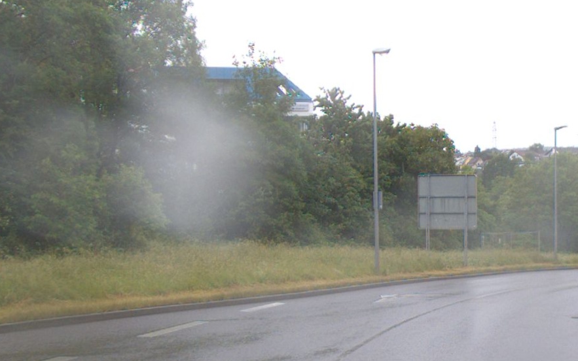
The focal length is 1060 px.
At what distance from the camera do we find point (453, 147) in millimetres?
78150

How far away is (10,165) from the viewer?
30.6 metres

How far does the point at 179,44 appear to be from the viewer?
1997 inches

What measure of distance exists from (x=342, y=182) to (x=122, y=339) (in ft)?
173

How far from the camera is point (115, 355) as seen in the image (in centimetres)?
1434

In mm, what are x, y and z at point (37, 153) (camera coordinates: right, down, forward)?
(-7143, -708, 31303)

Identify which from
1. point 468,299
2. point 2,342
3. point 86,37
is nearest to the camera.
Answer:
point 2,342

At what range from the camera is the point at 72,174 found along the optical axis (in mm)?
32468

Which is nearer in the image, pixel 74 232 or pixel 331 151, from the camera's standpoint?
pixel 74 232

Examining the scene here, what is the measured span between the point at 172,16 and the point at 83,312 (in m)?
33.4

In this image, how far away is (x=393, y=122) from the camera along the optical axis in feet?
255

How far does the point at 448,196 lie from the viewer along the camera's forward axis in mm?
50868

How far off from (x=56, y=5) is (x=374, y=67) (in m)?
11.5

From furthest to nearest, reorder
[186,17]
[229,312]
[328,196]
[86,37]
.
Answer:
[328,196] → [186,17] → [86,37] → [229,312]

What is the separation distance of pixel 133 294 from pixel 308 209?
41.9 m

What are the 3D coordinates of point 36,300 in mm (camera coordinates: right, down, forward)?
(-4520, 2077, 19523)

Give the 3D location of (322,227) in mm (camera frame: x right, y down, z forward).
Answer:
(2116, 2798, 66439)

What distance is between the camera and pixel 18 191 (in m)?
30.3

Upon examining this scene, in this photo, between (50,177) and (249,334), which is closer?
(249,334)

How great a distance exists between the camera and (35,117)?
32.5 meters

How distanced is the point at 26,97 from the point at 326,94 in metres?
43.9

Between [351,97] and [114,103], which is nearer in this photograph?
[114,103]

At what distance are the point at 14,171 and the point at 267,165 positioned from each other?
33622 mm
